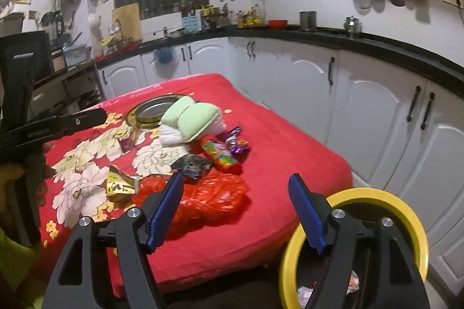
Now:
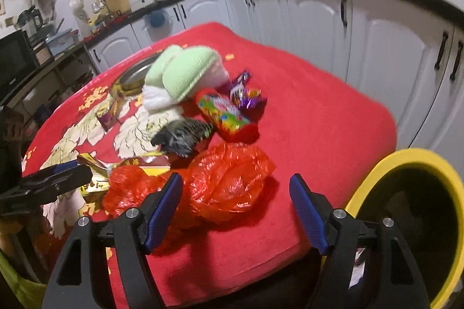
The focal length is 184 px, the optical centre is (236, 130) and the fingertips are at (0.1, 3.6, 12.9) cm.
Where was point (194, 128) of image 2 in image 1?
[200, 161]
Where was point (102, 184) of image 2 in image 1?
[127, 189]
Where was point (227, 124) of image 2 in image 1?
[222, 161]
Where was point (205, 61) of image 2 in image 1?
[211, 115]
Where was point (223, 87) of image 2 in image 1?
[221, 135]
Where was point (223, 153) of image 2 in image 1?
[219, 178]
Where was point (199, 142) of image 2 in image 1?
[203, 171]
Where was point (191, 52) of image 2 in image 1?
[201, 106]
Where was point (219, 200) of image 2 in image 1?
[214, 202]
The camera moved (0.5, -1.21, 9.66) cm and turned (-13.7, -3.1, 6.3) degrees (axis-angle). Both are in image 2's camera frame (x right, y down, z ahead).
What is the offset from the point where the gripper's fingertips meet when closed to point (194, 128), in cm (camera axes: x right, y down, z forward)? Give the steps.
Same point in image 1: (200, 161)
Lens distortion: small
With the camera's turn undone = (200, 161) rotated by (13.7, 3.1, -6.3) degrees = (212, 120)
Disparity in x = 212 - 194 = 18 px
Pixels from centre = 212 - 236 = -24 px
Depth = (focal length × move right - pixels from centre × move ahead) / disparity = (184 × 0.5 - (-24) × 9.66) / 18 = (92 - (-231.84)) / 18 = 323.84 / 18 = 18.0 cm
Right of the camera = (x - centre x) × depth / focal length = (194 - 236) × 18.0 / 184 = -4.1 cm
Down from the camera = (y - centre y) × depth / focal length = (128 - 130) × 18.0 / 184 = -0.2 cm
Offset = (right, down, depth) - fingertips = (-4.1, -0.2, 18.0) - (0.1, 3.6, 12.9) = (-4.2, -3.8, 5.1) cm
Between the fingers? no
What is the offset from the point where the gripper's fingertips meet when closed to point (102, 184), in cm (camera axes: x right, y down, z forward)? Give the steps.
Same point in image 1: (127, 189)
Lens distortion: too large to triangulate
Depth by eye ≈ 15.1 cm
Right of the camera ≈ -14.3 cm
Down from the camera ≈ 5.8 cm
Offset = (right, down, depth) - fingertips = (-14.3, 5.8, 15.1) - (0.1, 3.6, 12.9) = (-14.4, 2.2, 2.2) cm
Between the fingers? no
